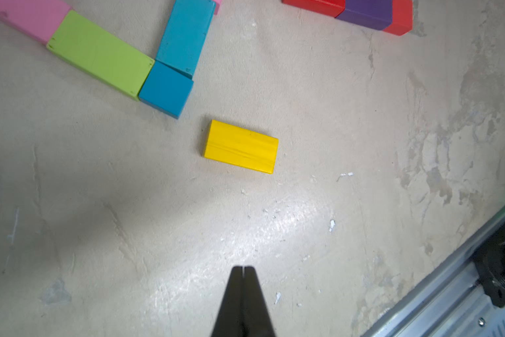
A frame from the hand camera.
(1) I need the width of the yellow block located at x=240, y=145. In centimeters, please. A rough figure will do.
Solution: 3
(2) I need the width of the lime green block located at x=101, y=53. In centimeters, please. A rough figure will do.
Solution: 3
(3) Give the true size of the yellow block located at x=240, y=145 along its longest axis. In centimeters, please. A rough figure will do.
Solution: 6
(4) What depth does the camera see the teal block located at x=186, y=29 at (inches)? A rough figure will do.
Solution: 7
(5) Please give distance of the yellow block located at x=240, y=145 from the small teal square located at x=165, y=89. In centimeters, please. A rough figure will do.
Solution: 7
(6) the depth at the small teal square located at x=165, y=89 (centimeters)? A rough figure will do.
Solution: 16
